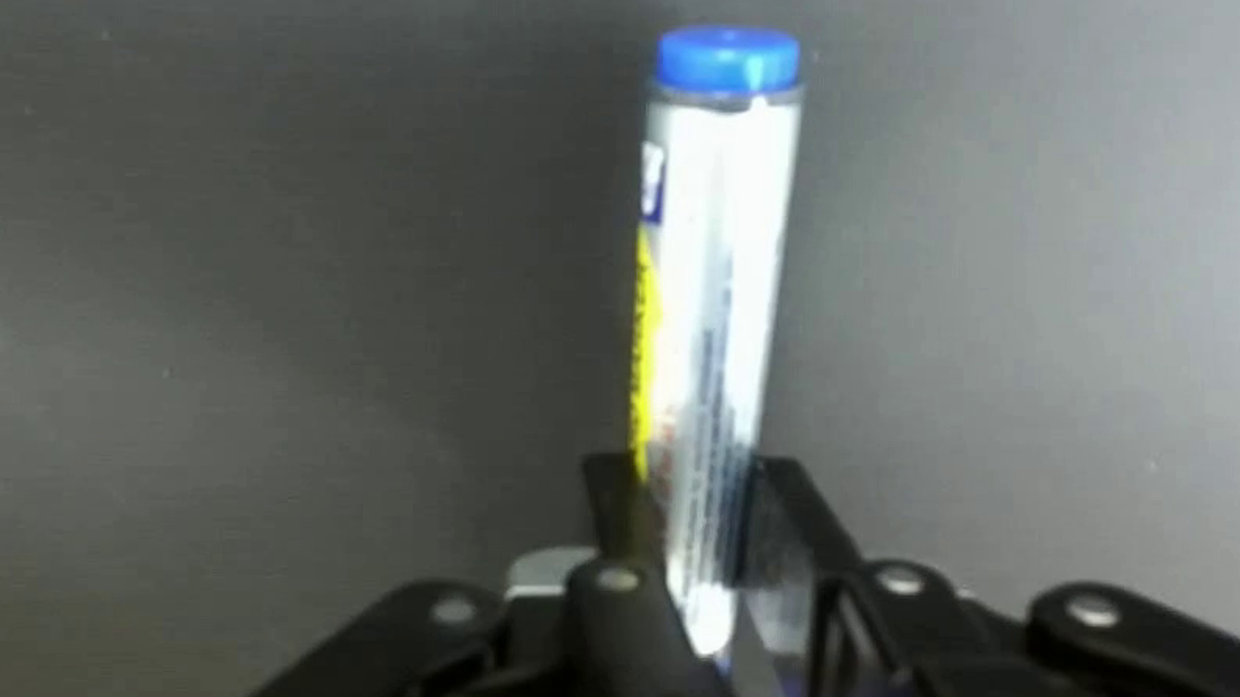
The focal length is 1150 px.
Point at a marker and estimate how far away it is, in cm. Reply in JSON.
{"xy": [720, 142], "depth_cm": 13.6}
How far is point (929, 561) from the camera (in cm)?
20.5
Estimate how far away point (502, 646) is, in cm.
12.2
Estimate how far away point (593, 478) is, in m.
0.158
